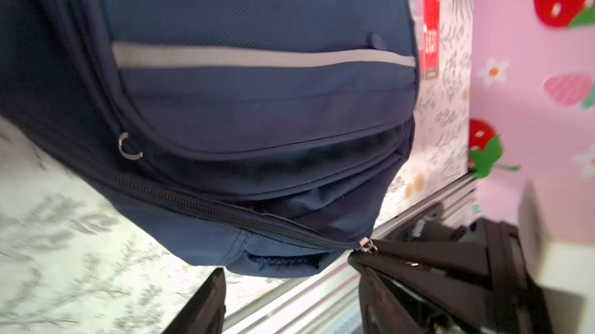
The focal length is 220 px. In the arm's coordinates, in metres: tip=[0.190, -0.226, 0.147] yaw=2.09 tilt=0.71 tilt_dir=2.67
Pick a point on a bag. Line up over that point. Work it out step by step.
Bag: pixel (210, 74)
Spot straight below the gripper: (246, 238)
Gap right in the picture ≈ -0.014 m
Gap up in the picture ≈ 0.089 m
Picture right, in the arm's axes = (cos(yaw), sin(yaw)) = (cos(2.09), sin(2.09)) = (-0.496, 0.868)
Picture up, in the arm's axes = (-sin(yaw), cos(yaw)) = (-0.868, -0.496)
Move = gap right · picture right + gap up · picture up = -0.014 · (-0.496, 0.868) + 0.089 · (-0.868, -0.496) = (-0.070, -0.056) m
Goal = tip + move = (0.190, -0.226) + (-0.070, -0.056) = (0.120, -0.282) m
Length of the move = √((-0.070)² + (-0.056)²) = 0.090 m
Lined up before moving (within 0.02 m)? 0.090 ≥ 0.02, so no
